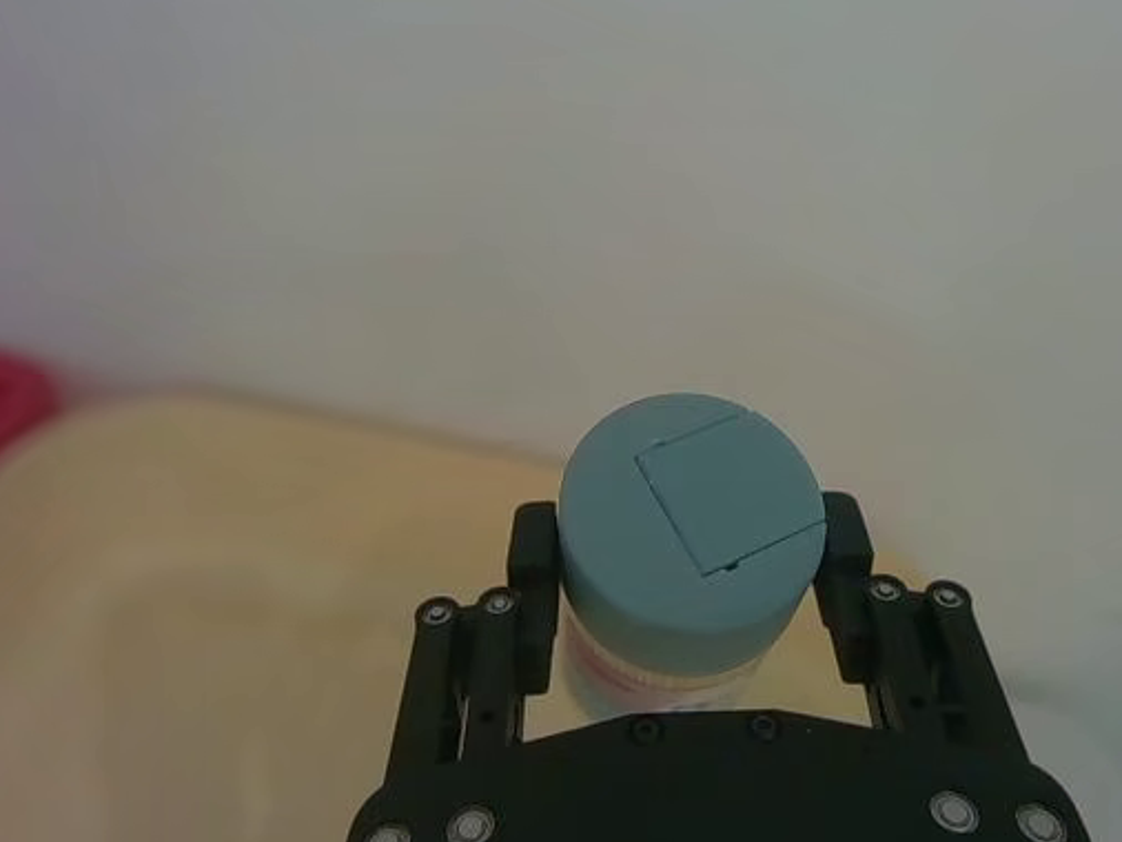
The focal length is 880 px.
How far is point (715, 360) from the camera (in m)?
0.322
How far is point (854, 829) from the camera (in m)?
0.096
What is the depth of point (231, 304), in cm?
31.4
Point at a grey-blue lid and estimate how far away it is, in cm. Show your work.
Location: (688, 499)
Edge pixels: (691, 395), (691, 674)
Size in pixels = 674 - 395 = 279 px
Actual size ~ 5.0 cm
Depth = focal length * actual size / size in pixels = 880 * 5.0 / 279 = 15.8 cm
